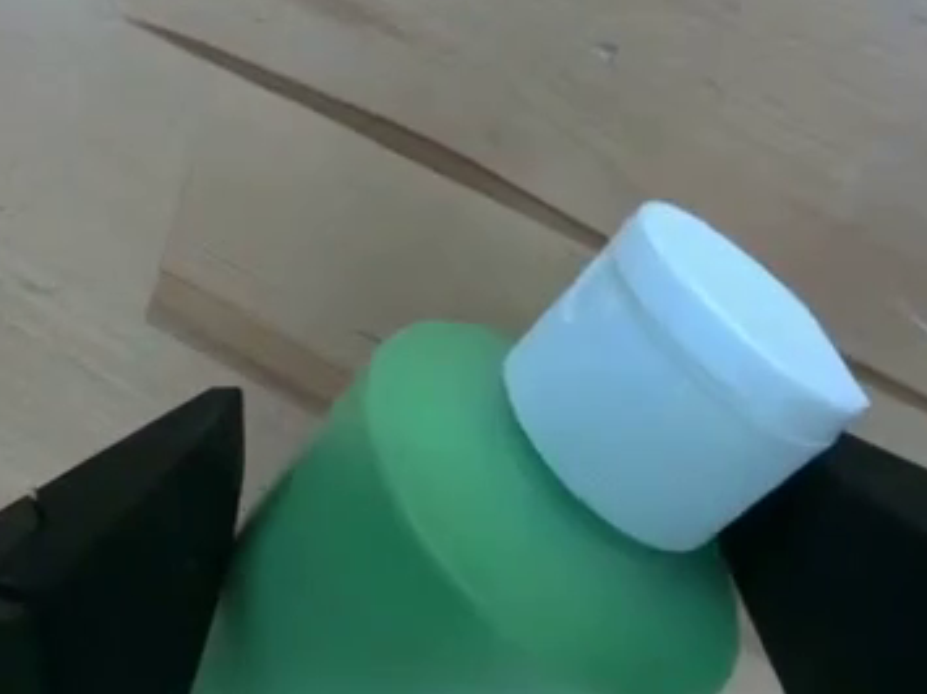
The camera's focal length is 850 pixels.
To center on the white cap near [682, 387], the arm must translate right.
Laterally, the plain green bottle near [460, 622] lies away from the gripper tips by 6 millimetres to the left.
